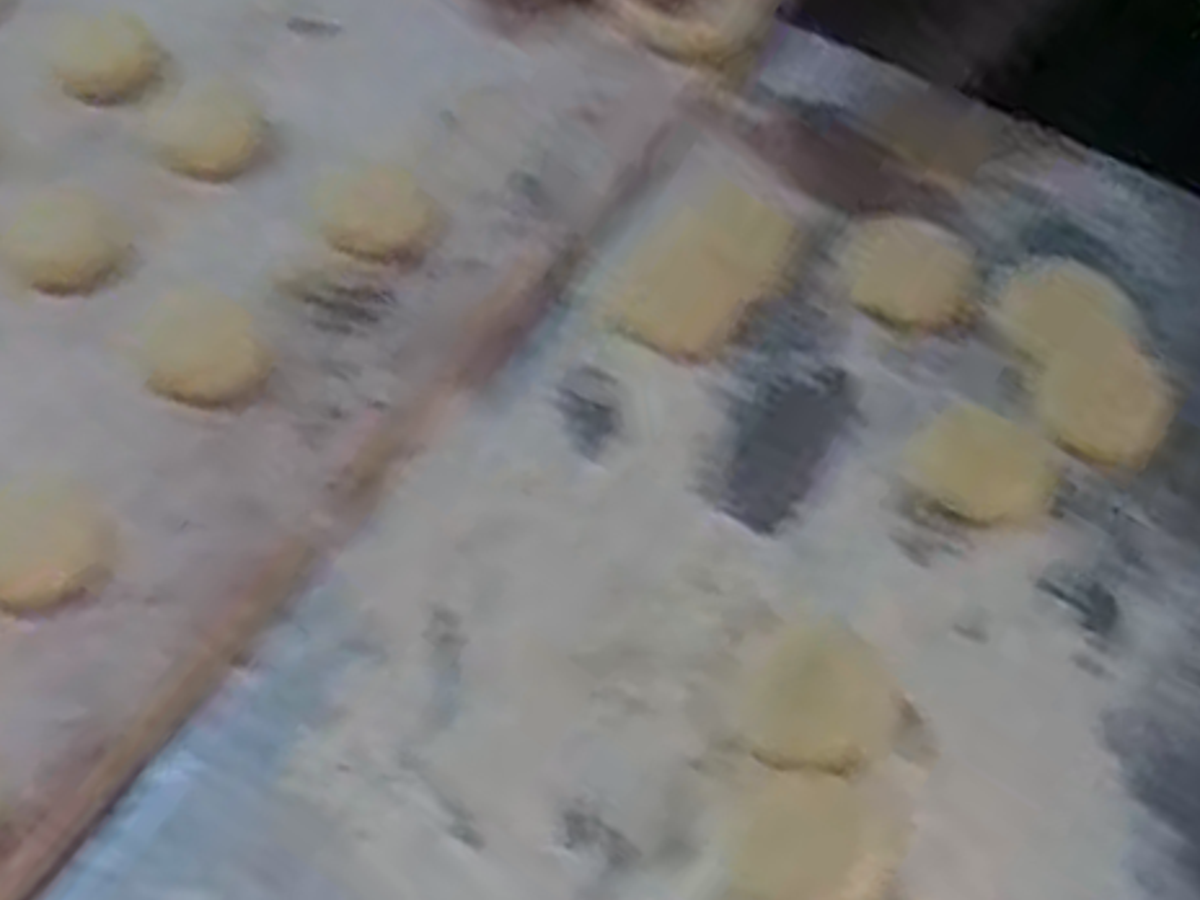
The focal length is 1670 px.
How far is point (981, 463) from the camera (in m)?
0.565
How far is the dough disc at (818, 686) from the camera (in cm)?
50.5
